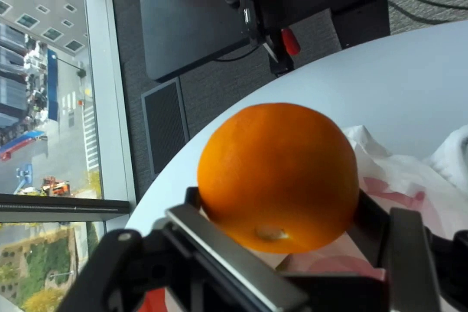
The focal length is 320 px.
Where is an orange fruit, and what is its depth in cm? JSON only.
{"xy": [277, 176], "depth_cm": 12.2}
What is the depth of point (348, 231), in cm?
15.9
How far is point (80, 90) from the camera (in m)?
1.93
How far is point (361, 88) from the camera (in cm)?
37.2
